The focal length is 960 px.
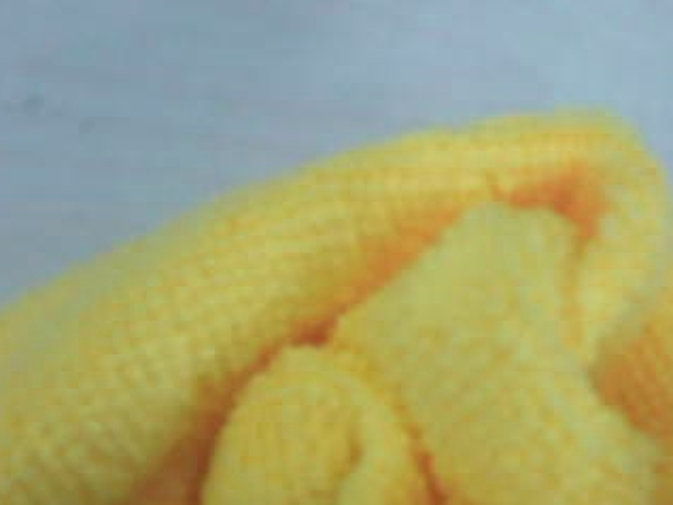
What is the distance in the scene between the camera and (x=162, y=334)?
0.326 ft

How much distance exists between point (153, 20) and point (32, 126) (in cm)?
2.1

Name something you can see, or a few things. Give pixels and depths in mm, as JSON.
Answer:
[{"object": "rag", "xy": [482, 412], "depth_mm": 92}]

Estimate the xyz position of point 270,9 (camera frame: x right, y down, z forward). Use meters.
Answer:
(-0.009, -0.033, 0.130)

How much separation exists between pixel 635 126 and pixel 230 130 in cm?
5.4

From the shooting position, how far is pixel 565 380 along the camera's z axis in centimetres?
9.2

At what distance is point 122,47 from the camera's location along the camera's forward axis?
12.9cm

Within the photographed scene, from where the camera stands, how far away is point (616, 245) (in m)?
0.10

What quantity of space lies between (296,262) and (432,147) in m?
0.02

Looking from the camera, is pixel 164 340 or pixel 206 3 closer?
pixel 164 340

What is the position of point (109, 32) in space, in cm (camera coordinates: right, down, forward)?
(-3.0, -2.9, 12.9)

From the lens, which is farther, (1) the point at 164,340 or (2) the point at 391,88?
(2) the point at 391,88

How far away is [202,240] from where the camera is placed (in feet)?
0.35

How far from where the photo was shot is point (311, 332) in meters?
0.11

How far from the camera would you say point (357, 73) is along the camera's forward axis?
0.419ft

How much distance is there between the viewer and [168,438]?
98 millimetres
